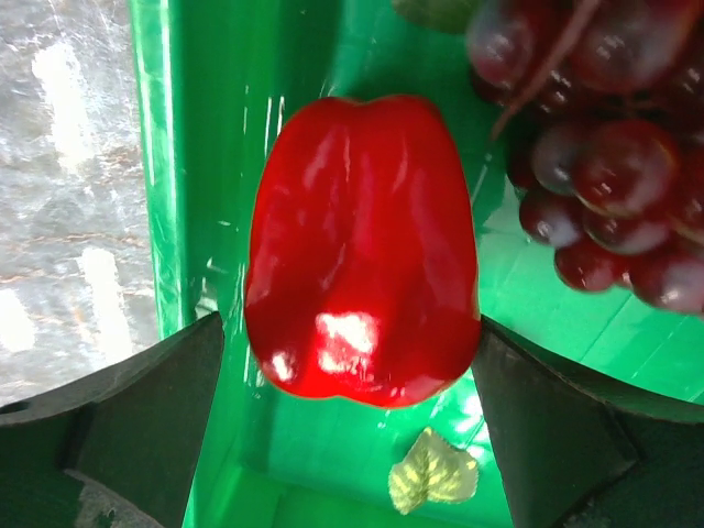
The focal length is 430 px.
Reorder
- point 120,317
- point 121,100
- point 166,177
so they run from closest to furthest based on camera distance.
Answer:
point 166,177
point 121,100
point 120,317

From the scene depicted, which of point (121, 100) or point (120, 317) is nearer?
point (121, 100)

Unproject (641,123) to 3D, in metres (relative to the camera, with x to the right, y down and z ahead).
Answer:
(0.061, -0.030, 0.089)

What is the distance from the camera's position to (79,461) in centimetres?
7.1

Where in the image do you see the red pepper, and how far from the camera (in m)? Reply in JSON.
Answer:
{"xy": [358, 254], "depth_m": 0.117}

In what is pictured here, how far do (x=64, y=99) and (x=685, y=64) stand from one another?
0.198m

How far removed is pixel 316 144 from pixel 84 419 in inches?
3.28

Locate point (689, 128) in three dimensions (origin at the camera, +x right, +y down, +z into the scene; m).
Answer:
(0.072, -0.029, 0.091)

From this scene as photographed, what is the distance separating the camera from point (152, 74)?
93 mm

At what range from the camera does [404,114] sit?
4.56 inches

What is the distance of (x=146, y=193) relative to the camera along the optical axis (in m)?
0.112

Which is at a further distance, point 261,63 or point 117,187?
point 117,187

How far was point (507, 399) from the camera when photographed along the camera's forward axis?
0.113 m

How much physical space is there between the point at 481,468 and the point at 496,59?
24.4cm

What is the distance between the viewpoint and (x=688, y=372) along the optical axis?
196mm

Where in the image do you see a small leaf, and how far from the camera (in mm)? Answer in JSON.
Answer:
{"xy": [436, 474], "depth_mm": 257}

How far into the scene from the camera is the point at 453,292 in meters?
0.119

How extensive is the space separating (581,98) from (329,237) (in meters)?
0.070

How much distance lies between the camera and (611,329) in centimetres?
19.0
